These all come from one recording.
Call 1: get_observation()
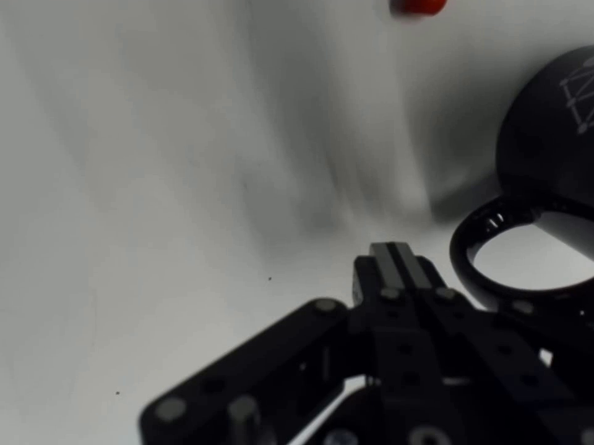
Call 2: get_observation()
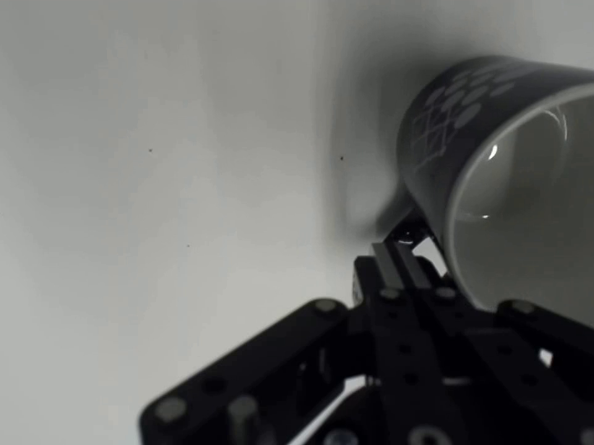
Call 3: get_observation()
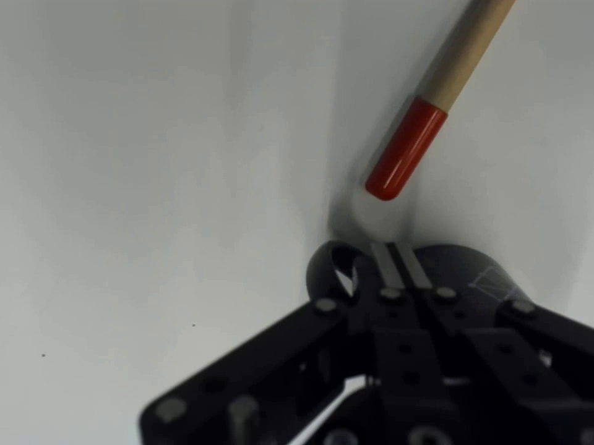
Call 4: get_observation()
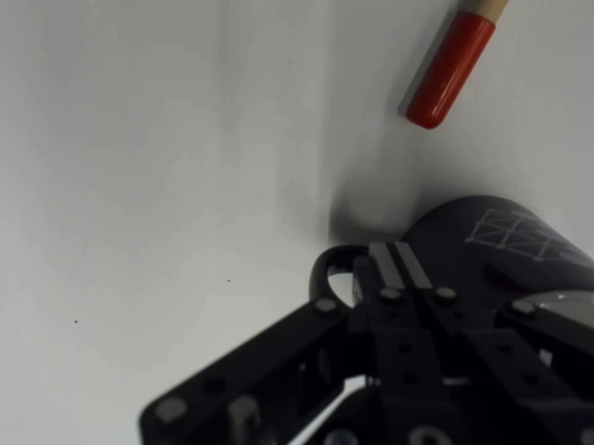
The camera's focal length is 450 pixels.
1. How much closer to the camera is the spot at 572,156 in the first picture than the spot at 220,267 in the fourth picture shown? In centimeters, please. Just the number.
9.7
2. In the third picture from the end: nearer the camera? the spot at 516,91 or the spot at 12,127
spot at 516,91
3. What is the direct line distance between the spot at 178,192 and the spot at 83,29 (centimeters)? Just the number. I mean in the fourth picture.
8.8
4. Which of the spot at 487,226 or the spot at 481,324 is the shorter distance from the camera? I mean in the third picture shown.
spot at 481,324
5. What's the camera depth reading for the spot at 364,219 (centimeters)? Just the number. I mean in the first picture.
20.9
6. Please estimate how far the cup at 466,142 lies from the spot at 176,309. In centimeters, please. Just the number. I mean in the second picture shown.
19.5
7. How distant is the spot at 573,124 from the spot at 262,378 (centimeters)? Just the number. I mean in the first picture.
13.8
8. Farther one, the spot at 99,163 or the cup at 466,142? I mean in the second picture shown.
spot at 99,163
